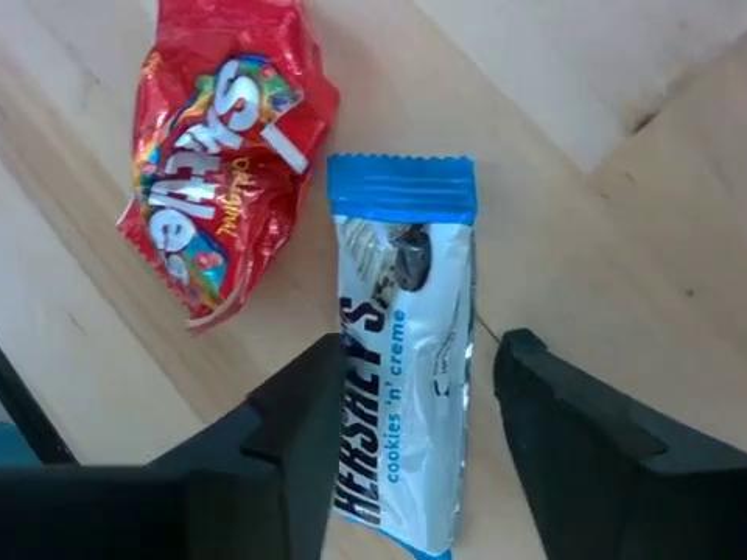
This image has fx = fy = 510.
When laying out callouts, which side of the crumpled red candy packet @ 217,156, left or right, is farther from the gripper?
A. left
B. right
A
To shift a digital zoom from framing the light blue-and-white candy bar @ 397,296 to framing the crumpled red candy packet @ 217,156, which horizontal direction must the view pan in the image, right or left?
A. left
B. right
A
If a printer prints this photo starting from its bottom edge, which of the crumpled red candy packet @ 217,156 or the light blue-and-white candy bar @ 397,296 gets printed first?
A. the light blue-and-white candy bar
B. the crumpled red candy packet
A
